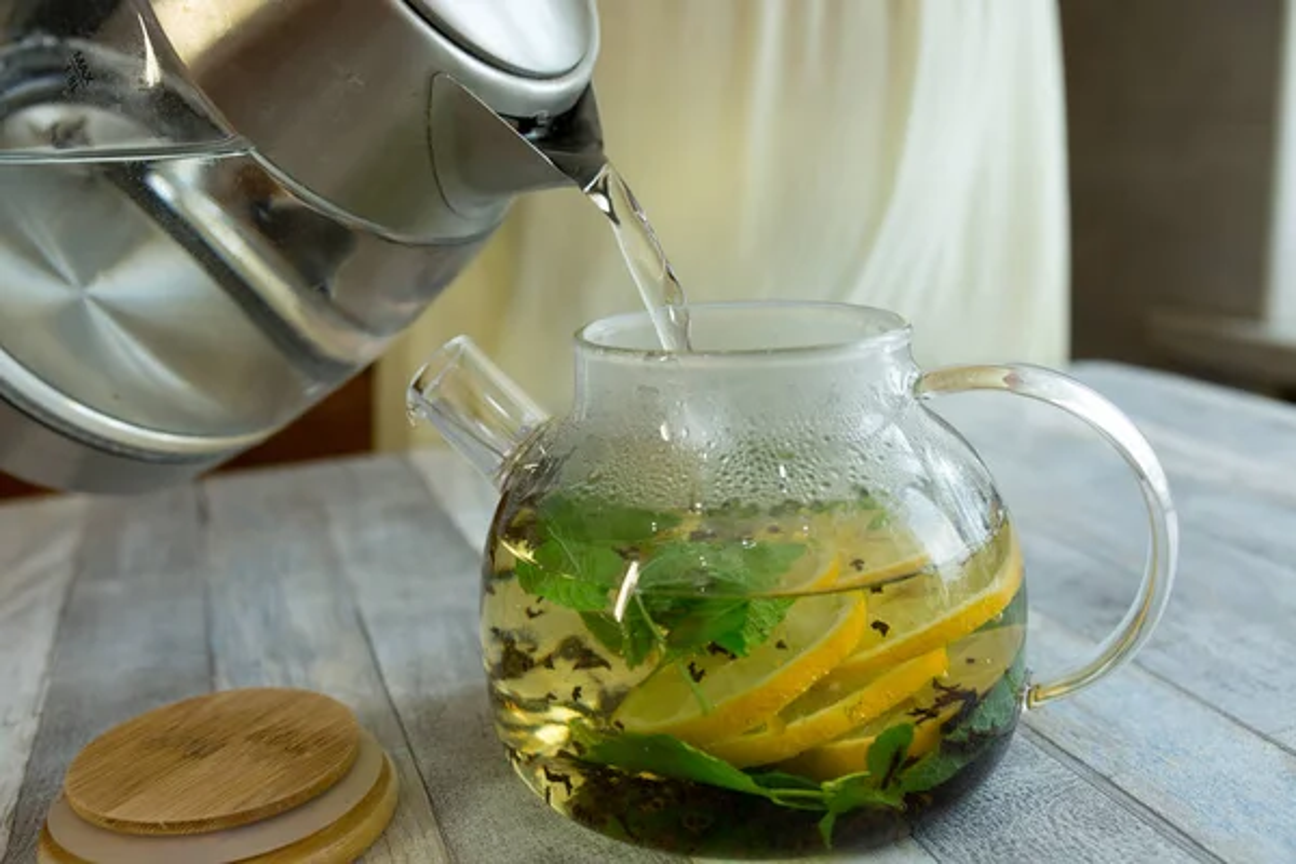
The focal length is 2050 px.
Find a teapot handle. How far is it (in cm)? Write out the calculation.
Location: (1150, 487)
Edge pixels: (1033, 366), (1141, 646)
Size in pixels = √((1141 - 1033)² + (646 - 366)²) = 300 px
True size ≈ 7.4 cm
Depth = focal length × true size / size in pixels = 2050 × 7.4 / 300 = 50.6 cm
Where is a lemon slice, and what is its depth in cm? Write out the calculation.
Location: (828, 713)
Edge pixels: (711, 754), (945, 662)
Size in pixels = √((945 - 711)² + (754 - 662)²) = 251 px
True size ≈ 5.9 cm
Depth = focal length × true size / size in pixels = 2050 × 5.9 / 251 = 48.2 cm
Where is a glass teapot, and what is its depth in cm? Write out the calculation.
Location: (759, 575)
Edge pixels: (487, 543), (1148, 633)
Size in pixels = √((1148 - 487)² + (633 - 543)²) = 667 px
True size ≈ 16.2 cm
Depth = focal length × true size / size in pixels = 2050 × 16.2 / 667 = 49.8 cm
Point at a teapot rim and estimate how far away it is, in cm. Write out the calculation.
Location: (847, 344)
Edge pixels: (575, 340), (912, 327)
Size in pixels = √((912 - 575)² + (340 - 327)²) = 337 px
True size ≈ 8.8 cm
Depth = focal length × true size / size in pixels = 2050 × 8.8 / 337 = 53.5 cm
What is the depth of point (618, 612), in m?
0.486
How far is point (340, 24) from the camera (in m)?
0.532
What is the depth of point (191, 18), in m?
0.536
